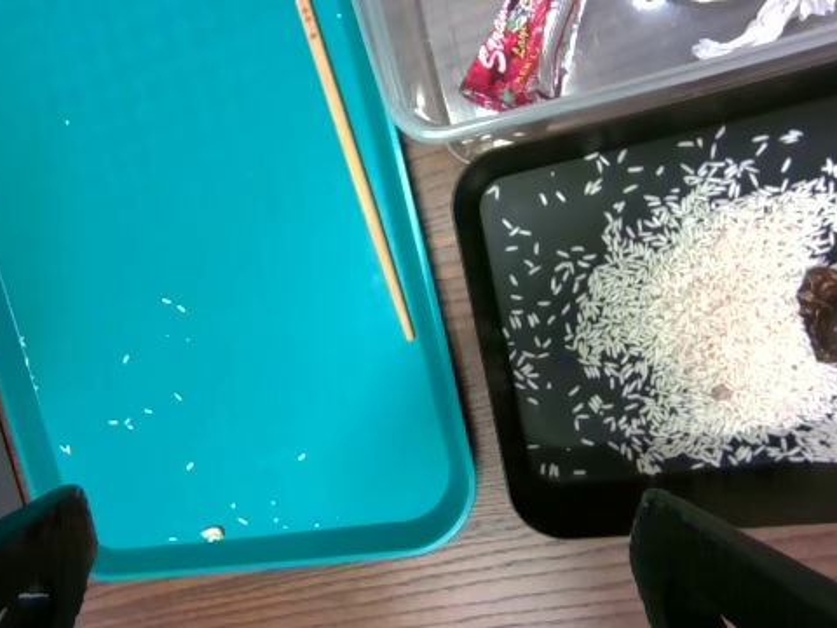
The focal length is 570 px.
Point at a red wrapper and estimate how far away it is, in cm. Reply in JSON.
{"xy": [513, 77], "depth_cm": 26.1}
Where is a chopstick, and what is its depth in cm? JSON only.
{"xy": [319, 54], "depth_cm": 29.6}
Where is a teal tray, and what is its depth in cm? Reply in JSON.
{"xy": [122, 119], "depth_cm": 33.7}
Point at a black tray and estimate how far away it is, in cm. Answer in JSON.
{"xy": [766, 494], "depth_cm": 26.8}
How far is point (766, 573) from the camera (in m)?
0.065
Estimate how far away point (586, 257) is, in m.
0.279
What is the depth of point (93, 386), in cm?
37.3
